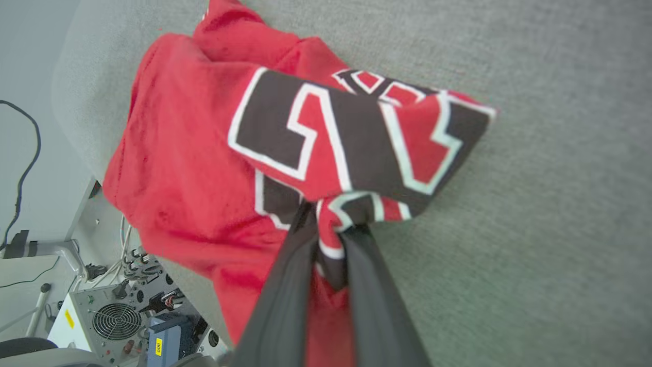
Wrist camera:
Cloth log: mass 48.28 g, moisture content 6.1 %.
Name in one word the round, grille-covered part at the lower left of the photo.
Fan

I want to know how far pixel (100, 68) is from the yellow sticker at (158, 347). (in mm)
about 487 millimeters

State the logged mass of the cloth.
48.28 g

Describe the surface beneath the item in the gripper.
It is a grey, fabric-like surface.

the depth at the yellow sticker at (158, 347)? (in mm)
about 464 millimeters

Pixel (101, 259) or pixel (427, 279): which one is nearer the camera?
pixel (427, 279)

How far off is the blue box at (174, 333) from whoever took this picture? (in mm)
about 465 millimeters

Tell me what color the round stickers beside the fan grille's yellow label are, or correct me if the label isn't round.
The yellow label isn't round; it's rectangular.

